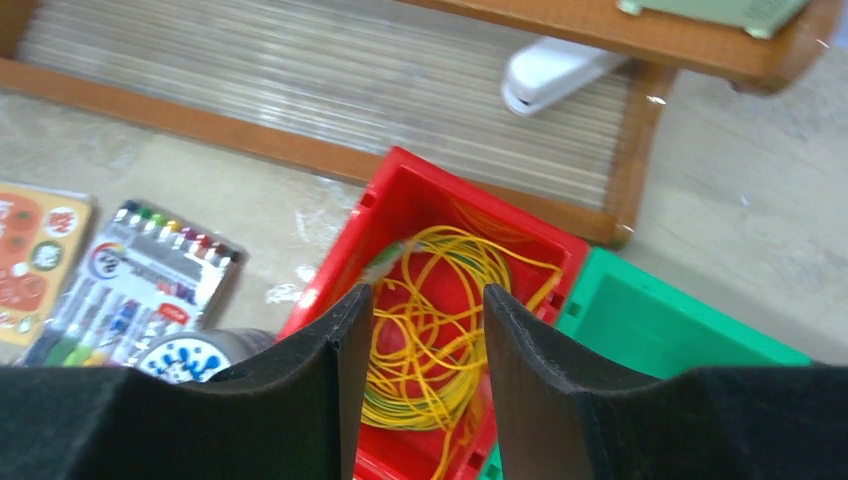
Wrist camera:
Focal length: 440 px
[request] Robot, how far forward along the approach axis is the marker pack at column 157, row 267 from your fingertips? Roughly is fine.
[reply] ~4 in.
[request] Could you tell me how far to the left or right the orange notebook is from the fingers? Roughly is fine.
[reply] Left by 11 in.
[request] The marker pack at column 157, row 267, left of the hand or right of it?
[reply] Left.
